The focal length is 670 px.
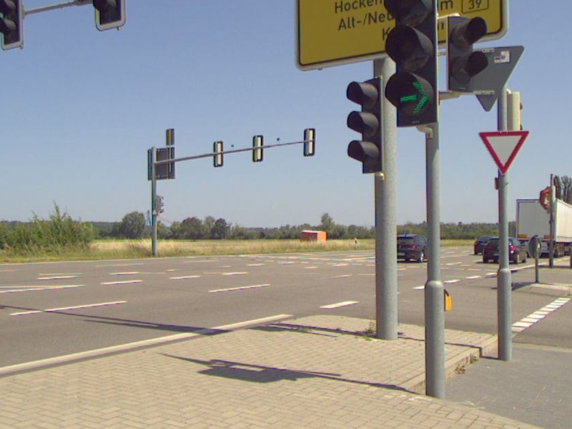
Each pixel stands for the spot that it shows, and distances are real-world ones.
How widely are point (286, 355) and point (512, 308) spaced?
7.70 m

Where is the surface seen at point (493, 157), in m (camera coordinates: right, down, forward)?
(2.51, -0.66, 8.56)

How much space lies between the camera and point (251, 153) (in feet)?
118

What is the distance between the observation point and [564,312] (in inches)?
516

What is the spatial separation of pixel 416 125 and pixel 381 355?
2534 millimetres

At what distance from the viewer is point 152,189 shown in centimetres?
3872

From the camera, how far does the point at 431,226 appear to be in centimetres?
594

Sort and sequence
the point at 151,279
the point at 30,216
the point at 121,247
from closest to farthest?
the point at 151,279 < the point at 30,216 < the point at 121,247

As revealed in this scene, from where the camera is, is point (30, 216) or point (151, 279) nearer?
point (151, 279)

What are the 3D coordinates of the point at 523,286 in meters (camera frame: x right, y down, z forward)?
(6.20, 1.84, 18.47)

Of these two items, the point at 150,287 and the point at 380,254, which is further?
the point at 150,287

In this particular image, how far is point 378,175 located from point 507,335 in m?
3.33

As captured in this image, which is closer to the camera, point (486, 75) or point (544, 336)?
point (486, 75)

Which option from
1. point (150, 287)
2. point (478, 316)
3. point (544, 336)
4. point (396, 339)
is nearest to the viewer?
point (396, 339)

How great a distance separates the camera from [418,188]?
19.3 feet

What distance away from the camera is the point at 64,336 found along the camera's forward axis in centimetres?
850

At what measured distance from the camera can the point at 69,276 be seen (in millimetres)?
18193

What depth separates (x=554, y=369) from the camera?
7.78 metres

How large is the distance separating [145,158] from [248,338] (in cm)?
3217

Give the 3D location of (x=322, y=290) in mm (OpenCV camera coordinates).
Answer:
(830, 1715, 16042)

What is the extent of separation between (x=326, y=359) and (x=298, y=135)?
2825cm

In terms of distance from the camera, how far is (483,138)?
28.1 ft

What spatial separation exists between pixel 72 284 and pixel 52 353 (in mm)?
8821
